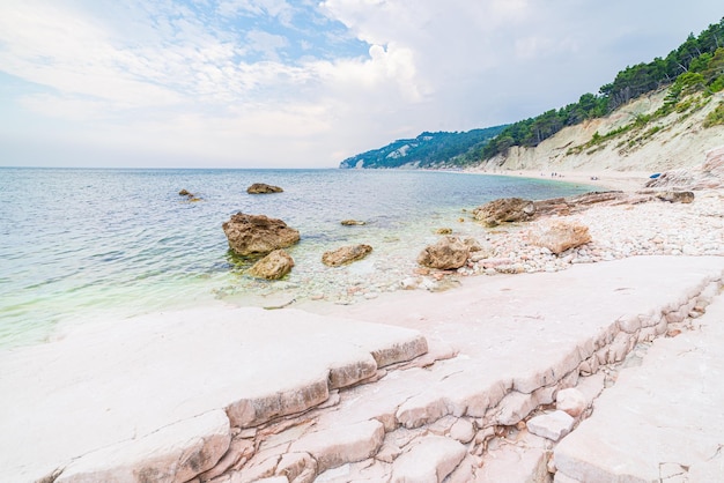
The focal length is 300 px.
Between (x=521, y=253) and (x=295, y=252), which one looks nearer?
(x=521, y=253)

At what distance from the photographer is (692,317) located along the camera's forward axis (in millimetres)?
4809

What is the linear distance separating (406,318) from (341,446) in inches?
148

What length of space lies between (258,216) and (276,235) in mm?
1230

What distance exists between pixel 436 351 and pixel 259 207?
27.1m

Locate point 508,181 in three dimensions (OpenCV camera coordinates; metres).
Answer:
(27.80, -11.32, 56.75)

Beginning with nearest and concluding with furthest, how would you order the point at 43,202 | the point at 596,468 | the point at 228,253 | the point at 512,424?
the point at 596,468, the point at 512,424, the point at 228,253, the point at 43,202

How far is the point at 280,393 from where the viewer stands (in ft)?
9.83

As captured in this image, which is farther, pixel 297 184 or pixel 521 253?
pixel 297 184

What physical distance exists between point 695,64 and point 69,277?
257ft

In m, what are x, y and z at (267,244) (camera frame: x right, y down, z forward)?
(-4.22, 0.13, 13.37)

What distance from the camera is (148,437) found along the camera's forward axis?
2506mm

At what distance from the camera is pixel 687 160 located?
34.6m

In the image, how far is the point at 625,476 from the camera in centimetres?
237

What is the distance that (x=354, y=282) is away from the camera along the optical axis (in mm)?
9305

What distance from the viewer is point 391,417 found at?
9.80ft

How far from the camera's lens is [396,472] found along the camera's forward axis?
2.54 metres

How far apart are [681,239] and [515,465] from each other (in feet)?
35.7

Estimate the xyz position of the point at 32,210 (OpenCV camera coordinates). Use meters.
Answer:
(-25.68, -2.39, 23.31)

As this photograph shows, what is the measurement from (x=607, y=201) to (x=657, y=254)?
14676 millimetres

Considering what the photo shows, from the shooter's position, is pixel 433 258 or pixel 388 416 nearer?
pixel 388 416

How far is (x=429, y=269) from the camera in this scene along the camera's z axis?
9.99m

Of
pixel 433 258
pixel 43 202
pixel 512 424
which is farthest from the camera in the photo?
pixel 43 202
